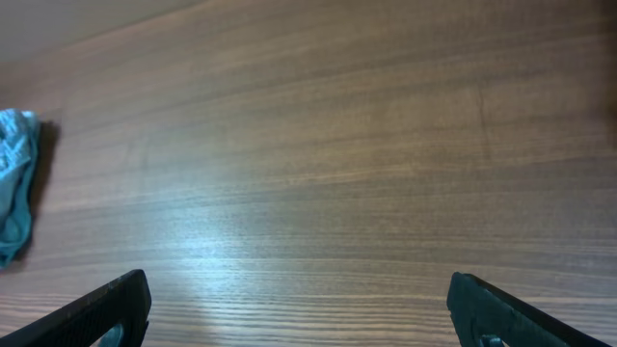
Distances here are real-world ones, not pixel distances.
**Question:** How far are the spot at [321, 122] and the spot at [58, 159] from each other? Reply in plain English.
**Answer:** Around 44.9 centimeters.

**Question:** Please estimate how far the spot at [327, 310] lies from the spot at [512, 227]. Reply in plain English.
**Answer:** Looks like 18.7 centimeters.

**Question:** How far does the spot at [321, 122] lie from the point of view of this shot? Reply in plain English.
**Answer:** Approximately 38.6 centimeters.

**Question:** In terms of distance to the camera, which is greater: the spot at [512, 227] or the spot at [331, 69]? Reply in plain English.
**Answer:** The spot at [331, 69] lies farther out.

